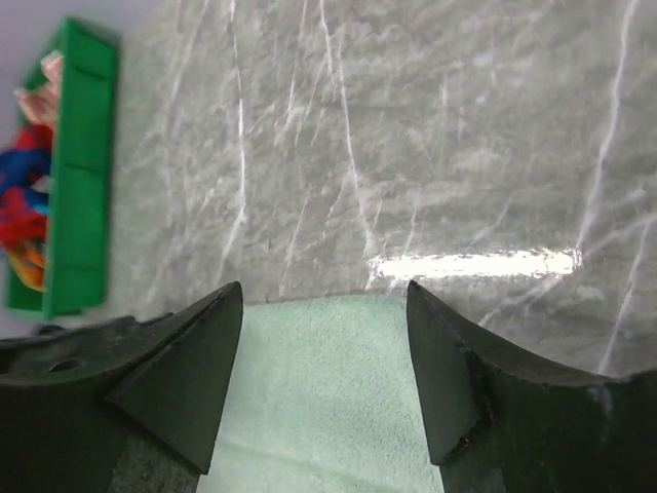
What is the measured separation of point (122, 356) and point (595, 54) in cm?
19.5

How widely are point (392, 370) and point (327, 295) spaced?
0.199 feet

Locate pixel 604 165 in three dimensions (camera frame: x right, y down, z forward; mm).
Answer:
(104, -31, 156)

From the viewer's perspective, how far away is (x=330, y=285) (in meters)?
0.247

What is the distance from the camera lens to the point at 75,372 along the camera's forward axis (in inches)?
2.73

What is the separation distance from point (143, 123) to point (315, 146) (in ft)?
0.963

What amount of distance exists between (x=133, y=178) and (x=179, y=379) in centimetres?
43.5

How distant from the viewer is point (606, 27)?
0.522 ft

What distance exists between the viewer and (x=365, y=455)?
21.9 centimetres

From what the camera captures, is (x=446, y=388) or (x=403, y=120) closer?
(x=446, y=388)

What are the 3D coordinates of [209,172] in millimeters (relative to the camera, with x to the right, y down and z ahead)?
(-111, -63, 352)

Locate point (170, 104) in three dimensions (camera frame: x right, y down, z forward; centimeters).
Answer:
(-17.1, -14.4, 41.3)

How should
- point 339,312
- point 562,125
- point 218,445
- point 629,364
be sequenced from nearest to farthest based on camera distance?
point 629,364
point 562,125
point 339,312
point 218,445

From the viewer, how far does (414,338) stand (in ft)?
0.447

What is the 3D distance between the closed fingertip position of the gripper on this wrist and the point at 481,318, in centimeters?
8.1

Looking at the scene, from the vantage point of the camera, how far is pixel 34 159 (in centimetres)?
51.6

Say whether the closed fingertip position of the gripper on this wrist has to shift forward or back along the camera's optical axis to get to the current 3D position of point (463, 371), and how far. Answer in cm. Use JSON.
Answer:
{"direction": "back", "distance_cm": 6.7}

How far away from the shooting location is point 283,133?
0.289m

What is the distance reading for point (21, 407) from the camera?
0.156 ft

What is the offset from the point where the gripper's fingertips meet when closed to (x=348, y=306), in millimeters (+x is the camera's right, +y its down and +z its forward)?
(12, 18, 87)

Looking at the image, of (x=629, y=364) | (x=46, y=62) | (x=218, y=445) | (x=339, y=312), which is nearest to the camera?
(x=629, y=364)

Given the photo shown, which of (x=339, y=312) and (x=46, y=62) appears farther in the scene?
(x=46, y=62)

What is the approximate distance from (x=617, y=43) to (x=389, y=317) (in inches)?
6.12

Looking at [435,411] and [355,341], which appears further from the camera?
[355,341]

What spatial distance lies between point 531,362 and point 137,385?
0.245 feet

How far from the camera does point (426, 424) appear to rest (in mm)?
117

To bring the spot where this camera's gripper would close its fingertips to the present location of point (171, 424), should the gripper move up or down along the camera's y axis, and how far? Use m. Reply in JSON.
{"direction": "down", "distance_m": 0.021}
